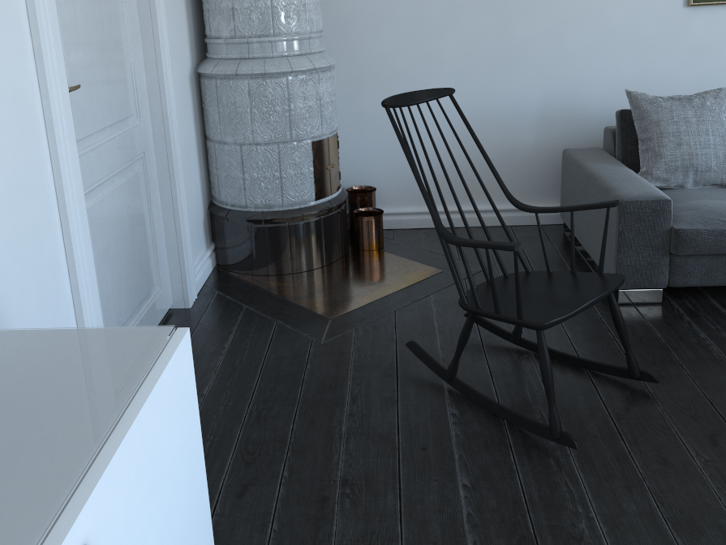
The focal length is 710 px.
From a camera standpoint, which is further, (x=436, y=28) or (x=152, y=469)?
(x=436, y=28)

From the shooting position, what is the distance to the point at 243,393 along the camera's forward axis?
8.63 feet

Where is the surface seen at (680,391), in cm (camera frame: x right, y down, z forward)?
(108, 40, 254)

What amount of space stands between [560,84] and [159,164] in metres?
2.25

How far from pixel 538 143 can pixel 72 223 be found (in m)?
2.78

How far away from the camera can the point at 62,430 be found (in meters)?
9.41

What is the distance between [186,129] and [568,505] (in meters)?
2.32

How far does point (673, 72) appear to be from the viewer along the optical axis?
3.89 m

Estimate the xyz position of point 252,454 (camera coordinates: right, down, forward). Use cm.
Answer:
(-34, 56, 230)

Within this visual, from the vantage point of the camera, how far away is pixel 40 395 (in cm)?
955

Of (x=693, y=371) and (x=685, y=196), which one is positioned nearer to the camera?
(x=693, y=371)

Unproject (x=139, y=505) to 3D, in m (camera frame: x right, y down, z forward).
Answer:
(-0.36, 0.37, 1.19)

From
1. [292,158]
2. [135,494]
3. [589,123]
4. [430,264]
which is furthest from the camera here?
[589,123]

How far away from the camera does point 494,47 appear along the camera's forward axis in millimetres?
3872

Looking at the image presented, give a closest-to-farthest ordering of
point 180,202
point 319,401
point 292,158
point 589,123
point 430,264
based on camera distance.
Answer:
point 319,401
point 180,202
point 292,158
point 430,264
point 589,123

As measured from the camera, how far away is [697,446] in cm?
226

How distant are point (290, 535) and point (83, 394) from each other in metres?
8.56

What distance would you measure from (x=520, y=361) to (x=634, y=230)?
80 cm

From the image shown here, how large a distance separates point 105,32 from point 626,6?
9.01 feet

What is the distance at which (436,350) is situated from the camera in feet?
9.43

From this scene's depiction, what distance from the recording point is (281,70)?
10.8ft

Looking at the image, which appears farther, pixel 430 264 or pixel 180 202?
pixel 430 264

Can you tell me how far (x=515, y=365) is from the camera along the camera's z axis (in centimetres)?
274
